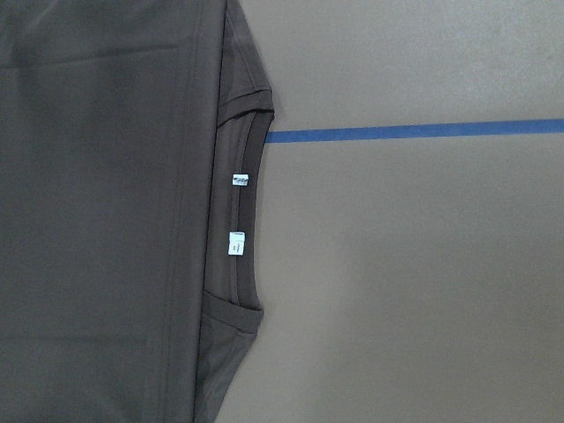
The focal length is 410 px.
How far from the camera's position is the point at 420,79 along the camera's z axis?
31.7 cm

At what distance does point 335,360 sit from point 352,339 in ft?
0.068

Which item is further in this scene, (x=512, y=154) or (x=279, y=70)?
(x=279, y=70)

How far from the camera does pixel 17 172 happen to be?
1.346ft

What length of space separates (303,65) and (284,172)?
93mm

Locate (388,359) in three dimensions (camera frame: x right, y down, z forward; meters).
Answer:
(0.076, 0.109, 0.295)

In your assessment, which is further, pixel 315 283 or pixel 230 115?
pixel 230 115

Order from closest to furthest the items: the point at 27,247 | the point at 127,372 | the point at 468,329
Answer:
the point at 468,329, the point at 127,372, the point at 27,247

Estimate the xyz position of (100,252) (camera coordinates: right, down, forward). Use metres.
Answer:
(-0.167, 0.038, 0.371)

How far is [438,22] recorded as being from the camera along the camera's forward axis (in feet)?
1.050

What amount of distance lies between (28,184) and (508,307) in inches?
17.17

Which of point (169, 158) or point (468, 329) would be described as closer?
point (468, 329)

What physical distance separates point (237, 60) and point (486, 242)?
25.3 cm

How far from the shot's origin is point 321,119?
1.094 ft

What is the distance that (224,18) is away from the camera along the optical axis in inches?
14.66

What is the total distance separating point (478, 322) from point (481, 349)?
0.060 ft

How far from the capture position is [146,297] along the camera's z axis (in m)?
0.351

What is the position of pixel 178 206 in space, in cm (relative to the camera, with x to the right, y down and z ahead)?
(-9.1, -0.3, 35.6)

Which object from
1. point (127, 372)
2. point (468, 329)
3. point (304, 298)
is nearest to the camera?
point (468, 329)

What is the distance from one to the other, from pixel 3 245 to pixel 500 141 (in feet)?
1.497

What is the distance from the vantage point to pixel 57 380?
36.2 cm

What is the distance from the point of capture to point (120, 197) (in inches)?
14.70

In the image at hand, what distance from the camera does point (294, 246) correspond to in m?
0.325
